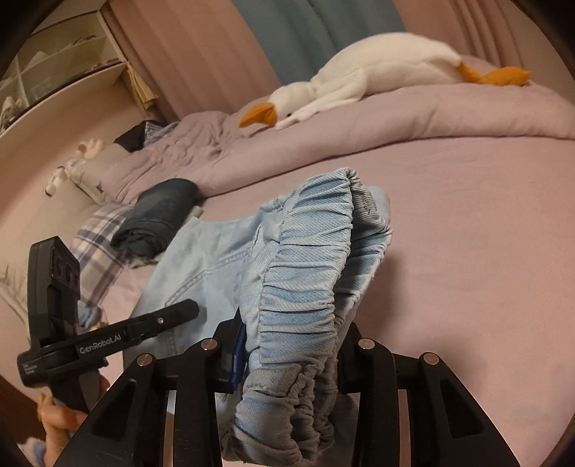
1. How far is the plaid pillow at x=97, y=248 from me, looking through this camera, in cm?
50.3 centimetres
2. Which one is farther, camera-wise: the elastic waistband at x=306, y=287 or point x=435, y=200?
point x=435, y=200
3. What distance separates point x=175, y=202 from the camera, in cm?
47.1 centimetres
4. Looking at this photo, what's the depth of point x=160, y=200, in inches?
17.8 inches
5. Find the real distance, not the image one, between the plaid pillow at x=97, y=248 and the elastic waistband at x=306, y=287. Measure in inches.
28.9 inches
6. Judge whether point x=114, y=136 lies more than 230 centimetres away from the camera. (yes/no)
no
